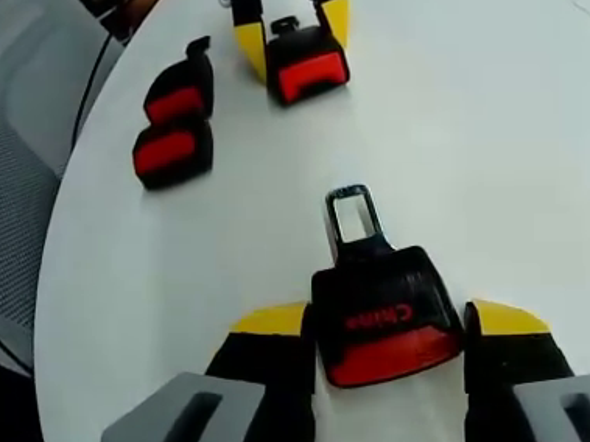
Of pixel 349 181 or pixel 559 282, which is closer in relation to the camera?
pixel 559 282

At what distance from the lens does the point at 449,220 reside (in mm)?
142

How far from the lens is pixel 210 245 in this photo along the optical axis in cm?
17.4

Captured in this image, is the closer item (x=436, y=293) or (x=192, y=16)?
(x=436, y=293)

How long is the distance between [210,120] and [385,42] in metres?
0.154

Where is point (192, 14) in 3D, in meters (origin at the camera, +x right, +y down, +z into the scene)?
(-0.171, -0.289, 0.404)

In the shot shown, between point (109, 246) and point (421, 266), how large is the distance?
0.618 ft

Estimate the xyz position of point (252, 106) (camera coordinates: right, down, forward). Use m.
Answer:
(-0.033, -0.081, 0.228)

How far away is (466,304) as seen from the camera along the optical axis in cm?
11.1

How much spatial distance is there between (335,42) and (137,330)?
0.702 ft

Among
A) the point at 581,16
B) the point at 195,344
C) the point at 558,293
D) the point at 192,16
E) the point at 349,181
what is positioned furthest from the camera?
the point at 192,16

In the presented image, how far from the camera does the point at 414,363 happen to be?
98 millimetres

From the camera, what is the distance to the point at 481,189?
5.68 inches

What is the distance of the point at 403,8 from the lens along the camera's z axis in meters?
0.263

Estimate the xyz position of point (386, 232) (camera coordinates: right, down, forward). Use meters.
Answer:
(0.042, 0.006, 0.149)

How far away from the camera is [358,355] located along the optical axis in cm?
10.3

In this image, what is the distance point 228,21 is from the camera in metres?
0.343

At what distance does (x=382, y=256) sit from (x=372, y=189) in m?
0.046

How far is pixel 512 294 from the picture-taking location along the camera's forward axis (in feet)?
0.376

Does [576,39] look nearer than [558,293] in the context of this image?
No

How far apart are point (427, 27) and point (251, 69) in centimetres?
16.0

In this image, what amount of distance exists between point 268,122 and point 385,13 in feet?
0.576

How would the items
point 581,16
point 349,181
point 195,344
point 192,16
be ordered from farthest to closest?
point 192,16 > point 581,16 > point 349,181 > point 195,344
